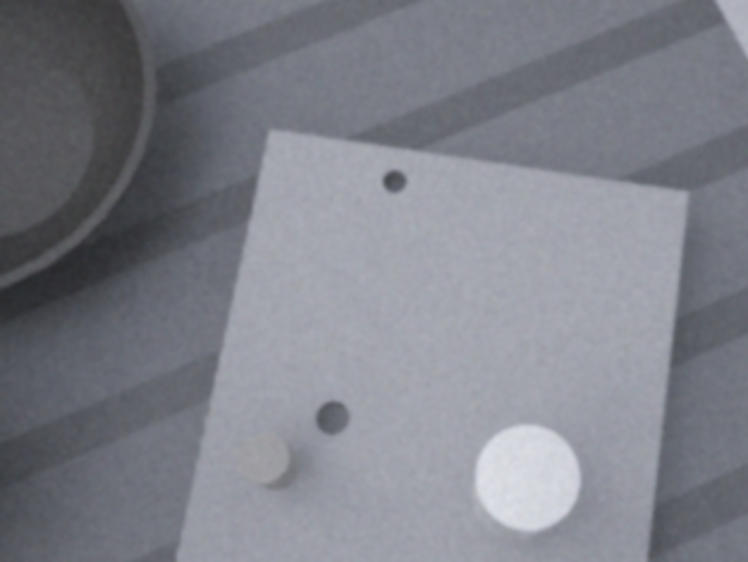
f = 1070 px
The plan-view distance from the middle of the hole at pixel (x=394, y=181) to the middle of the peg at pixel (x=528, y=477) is 9 cm.
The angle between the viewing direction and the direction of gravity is 16°.
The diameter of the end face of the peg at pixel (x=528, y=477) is 2 cm.
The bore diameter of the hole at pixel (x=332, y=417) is 1 cm.
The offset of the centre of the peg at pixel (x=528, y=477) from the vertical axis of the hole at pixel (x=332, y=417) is 5 cm.
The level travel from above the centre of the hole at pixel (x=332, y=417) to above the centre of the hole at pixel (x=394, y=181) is 7 cm.
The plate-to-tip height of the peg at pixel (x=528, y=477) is 6 cm.
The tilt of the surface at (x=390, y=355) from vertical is 90°.
